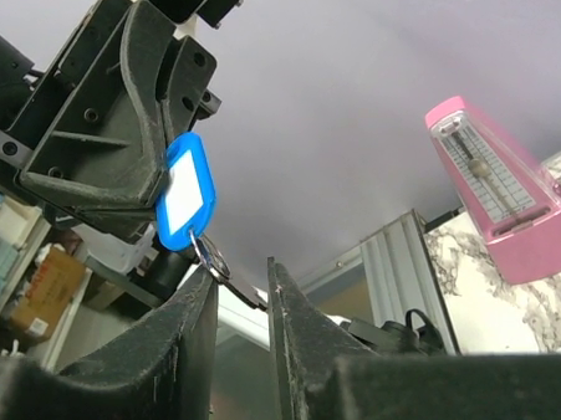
Q: Which of the spot at pixel (380, 35) and the spot at pixel (399, 270) is at the greater distance from the camera?
A: the spot at pixel (399, 270)
Q: Range to the spot at pixel (536, 221) (metres)?
A: approx. 0.472 m
Q: Seen from the camera, which is farther off, the spot at pixel (427, 96) or the spot at pixel (39, 183)?
A: the spot at pixel (427, 96)
Q: depth check: the spot at pixel (331, 230) vs the spot at pixel (345, 103), which is farther
A: the spot at pixel (331, 230)
